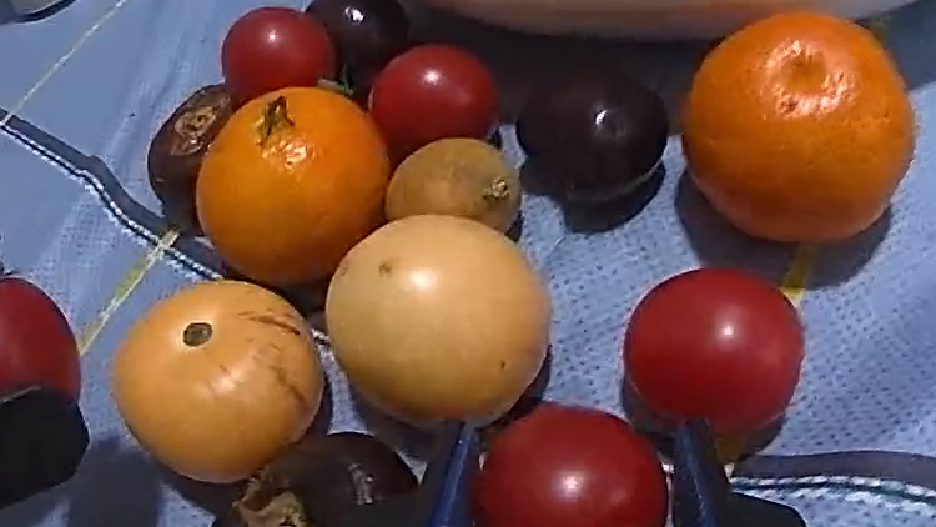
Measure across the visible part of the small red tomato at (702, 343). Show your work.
Real size ≈ 3.0 cm
Edges: (630, 322), (799, 371)
Apparent size = √((799 − 630)² + (371 − 322)²) = 176 px
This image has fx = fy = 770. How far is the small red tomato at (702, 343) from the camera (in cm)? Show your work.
Depth = focal length × real size ÷ apparent size = 770 × 3.0 ÷ 176 = 13.1 cm
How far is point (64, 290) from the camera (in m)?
0.184
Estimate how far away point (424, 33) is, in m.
0.228
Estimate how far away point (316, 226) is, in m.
0.154
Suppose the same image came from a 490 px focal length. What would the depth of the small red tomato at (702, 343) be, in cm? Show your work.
Depth = focal length × real size ÷ apparent size = 490 × 3.0 ÷ 176 = 8.4 cm
